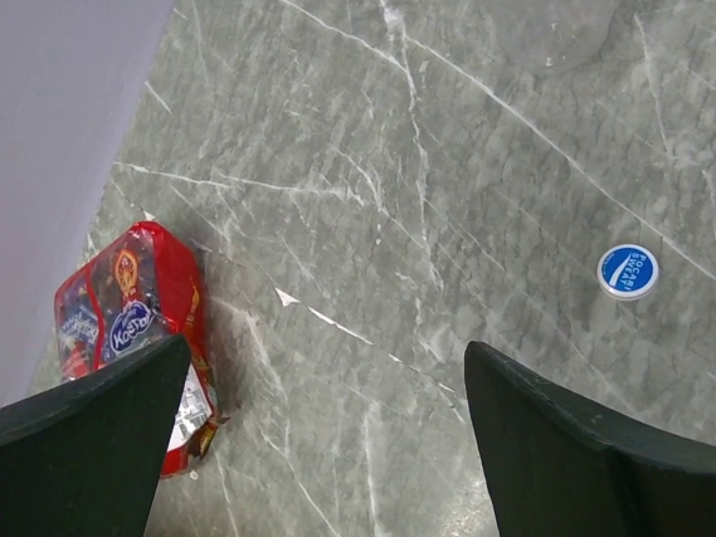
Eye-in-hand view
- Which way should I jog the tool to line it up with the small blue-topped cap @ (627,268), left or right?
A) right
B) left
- A) right
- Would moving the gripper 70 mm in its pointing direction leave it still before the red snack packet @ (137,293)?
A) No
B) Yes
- B) Yes
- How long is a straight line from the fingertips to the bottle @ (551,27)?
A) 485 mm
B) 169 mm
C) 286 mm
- C) 286 mm
